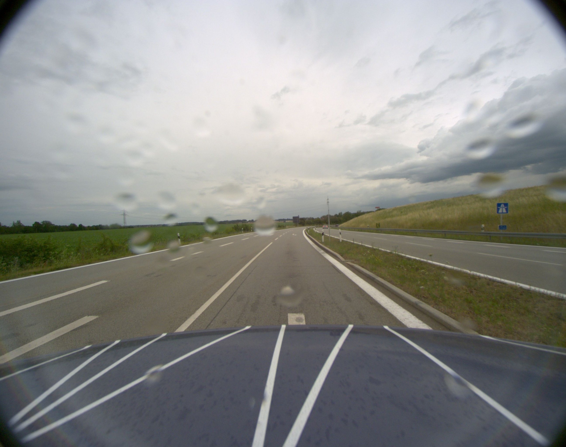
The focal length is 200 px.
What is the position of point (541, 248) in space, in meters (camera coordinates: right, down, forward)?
(14.81, 1.31, 11.44)

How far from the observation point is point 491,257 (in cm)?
908

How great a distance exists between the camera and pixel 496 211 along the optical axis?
1504 centimetres

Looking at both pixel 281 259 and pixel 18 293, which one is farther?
pixel 281 259

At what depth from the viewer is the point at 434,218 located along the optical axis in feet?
96.8

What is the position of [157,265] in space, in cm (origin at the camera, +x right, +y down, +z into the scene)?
(-540, 169, 846)

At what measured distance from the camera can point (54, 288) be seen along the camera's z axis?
224 inches

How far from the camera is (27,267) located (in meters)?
9.64

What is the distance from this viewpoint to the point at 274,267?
7.71m

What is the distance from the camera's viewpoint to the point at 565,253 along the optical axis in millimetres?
9671

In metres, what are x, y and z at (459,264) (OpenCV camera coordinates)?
(6.49, 1.45, 7.37)

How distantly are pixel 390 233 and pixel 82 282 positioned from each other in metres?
30.0

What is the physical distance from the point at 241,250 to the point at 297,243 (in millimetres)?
5410

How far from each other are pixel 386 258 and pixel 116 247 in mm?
16481

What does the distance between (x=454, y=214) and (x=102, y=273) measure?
3795 centimetres

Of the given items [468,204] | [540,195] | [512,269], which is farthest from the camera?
[468,204]

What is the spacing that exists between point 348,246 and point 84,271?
13633 mm

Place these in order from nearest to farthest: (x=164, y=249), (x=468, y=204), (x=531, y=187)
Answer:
(x=164, y=249)
(x=468, y=204)
(x=531, y=187)

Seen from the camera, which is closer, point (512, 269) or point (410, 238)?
point (512, 269)

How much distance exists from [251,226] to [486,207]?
43100 millimetres

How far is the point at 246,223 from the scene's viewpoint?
4668 centimetres

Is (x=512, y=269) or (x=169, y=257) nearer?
(x=512, y=269)

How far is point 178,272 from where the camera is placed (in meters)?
7.01
